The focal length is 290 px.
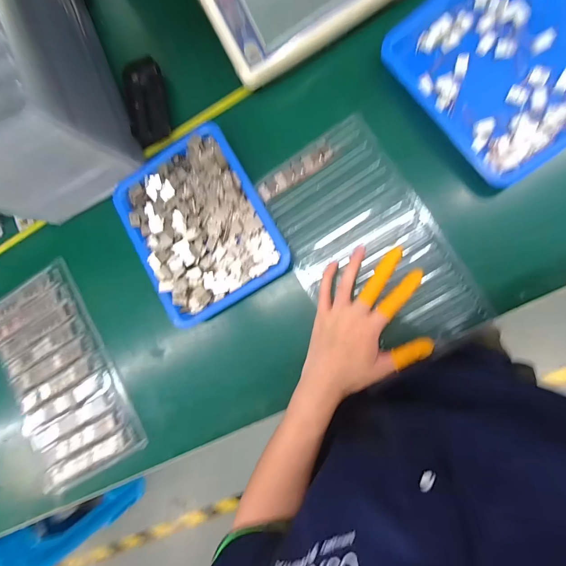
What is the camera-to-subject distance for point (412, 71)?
0.318 m

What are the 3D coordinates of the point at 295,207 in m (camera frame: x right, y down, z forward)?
(0.016, -0.096, 0.360)

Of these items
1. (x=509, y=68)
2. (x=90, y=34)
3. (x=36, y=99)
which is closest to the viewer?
(x=36, y=99)

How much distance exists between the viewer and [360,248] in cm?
31.1

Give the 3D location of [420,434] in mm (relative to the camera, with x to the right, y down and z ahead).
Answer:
(115, 125, 241)

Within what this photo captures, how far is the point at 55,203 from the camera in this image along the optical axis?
0.430 meters

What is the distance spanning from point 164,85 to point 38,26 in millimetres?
133

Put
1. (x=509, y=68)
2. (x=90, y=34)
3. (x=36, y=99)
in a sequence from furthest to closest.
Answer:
(x=90, y=34) > (x=509, y=68) > (x=36, y=99)

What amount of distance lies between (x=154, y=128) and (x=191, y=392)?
0.369 meters

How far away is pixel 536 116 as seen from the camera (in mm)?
294

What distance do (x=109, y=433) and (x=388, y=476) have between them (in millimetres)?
380

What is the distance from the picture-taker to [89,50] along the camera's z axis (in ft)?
1.227

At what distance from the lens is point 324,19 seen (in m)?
0.323

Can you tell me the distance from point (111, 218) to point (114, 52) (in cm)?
25.1

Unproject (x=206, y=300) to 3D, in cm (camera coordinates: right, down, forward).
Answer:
(-9.6, 2.1, 37.0)

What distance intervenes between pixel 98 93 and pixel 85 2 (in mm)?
204

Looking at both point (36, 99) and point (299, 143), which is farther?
point (299, 143)

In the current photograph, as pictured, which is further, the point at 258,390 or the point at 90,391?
the point at 90,391

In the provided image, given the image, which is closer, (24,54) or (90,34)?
(24,54)

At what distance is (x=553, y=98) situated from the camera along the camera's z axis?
0.957 ft

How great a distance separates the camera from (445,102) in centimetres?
31.5

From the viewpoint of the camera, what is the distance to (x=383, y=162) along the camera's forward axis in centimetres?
33.5

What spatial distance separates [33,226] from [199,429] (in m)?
0.403
